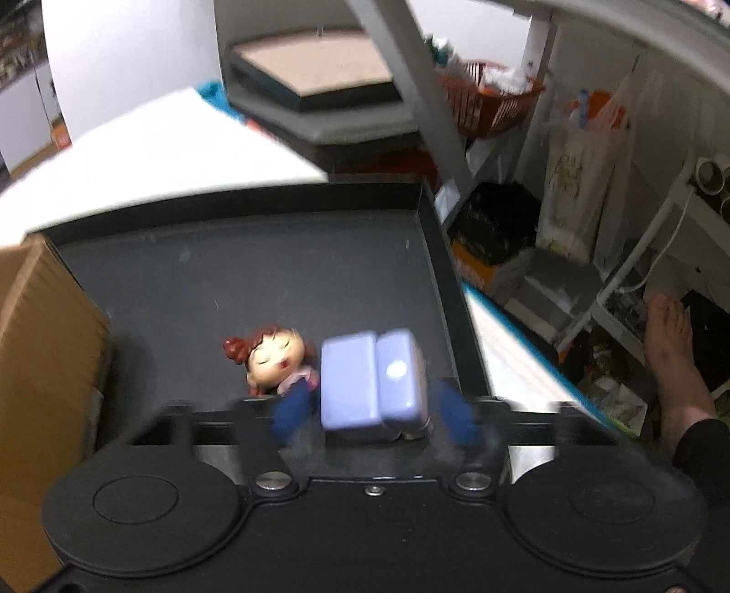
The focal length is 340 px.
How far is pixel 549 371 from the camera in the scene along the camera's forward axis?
0.619 feet

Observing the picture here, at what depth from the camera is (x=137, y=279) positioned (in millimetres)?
212

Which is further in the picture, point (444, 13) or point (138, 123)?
point (444, 13)

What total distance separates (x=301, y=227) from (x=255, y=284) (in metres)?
0.06

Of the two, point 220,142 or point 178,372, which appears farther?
point 220,142

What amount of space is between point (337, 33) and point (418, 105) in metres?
0.52

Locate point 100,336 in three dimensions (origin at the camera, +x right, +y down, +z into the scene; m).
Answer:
(-0.159, 0.020, 0.149)

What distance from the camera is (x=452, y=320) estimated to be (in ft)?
0.65

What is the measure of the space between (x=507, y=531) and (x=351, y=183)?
236mm

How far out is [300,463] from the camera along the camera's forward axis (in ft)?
0.50

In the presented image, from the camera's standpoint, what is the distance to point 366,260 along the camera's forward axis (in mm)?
233

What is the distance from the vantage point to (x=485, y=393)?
154mm

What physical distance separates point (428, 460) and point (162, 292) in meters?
0.20

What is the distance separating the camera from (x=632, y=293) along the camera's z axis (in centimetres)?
43.1

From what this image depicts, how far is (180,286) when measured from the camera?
0.21 meters

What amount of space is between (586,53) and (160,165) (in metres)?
0.68

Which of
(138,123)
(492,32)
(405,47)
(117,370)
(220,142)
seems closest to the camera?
(117,370)

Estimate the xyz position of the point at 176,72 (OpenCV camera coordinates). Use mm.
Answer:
(-862, -1000, 1045)

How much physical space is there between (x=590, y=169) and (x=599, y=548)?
47.8 cm

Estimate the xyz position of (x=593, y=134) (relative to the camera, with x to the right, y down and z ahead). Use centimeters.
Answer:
(29.3, -22.4, 34.5)

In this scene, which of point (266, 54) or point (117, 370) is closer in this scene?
point (117, 370)

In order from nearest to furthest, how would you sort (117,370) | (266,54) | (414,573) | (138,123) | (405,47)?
(414,573), (117,370), (405,47), (138,123), (266,54)

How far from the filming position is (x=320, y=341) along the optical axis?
0.20 metres
